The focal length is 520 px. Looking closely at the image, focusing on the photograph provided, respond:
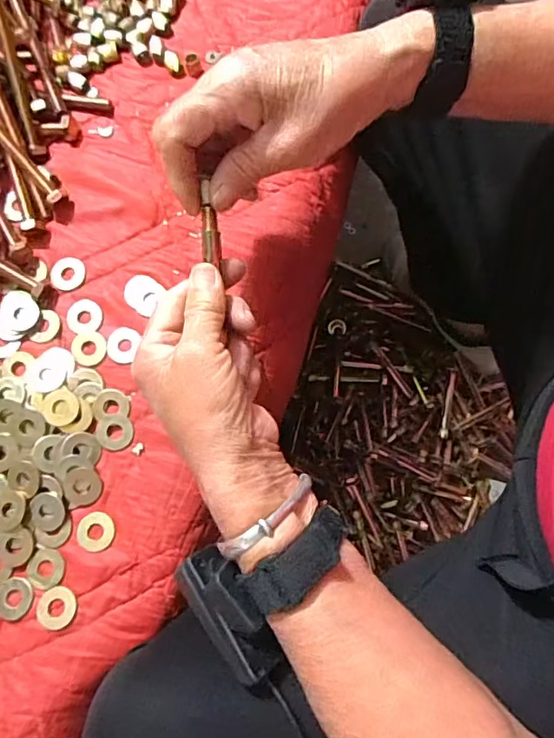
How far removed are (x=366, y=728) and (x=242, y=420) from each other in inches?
5.89

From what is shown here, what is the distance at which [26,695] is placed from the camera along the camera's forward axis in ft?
1.03

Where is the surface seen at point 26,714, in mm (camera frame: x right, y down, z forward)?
(-150, 207, 312)

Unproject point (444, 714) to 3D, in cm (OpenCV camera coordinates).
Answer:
(7.5, 15.4, 23.2)

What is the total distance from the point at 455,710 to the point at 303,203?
321 mm

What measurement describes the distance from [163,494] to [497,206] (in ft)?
1.11

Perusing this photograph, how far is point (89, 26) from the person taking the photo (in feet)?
1.33

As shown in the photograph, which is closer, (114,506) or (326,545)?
(326,545)

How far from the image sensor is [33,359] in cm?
36.0

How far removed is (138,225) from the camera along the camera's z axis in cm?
38.1

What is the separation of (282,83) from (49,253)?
0.22 metres

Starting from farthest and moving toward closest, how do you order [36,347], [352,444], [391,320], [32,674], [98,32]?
[391,320]
[352,444]
[98,32]
[36,347]
[32,674]

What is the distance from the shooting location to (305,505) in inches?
10.91

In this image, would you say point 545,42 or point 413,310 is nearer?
point 545,42

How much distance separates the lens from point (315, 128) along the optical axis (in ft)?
0.85

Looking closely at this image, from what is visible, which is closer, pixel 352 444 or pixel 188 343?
pixel 188 343

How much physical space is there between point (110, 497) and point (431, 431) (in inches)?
19.24

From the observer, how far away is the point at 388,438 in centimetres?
67.3

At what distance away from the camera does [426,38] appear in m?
0.26

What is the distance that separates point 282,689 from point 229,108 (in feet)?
0.97

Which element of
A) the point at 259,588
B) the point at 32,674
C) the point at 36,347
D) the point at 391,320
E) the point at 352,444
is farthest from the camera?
the point at 391,320

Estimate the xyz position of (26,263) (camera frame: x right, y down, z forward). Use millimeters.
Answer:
(-183, -77, 381)

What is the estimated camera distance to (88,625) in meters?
0.32
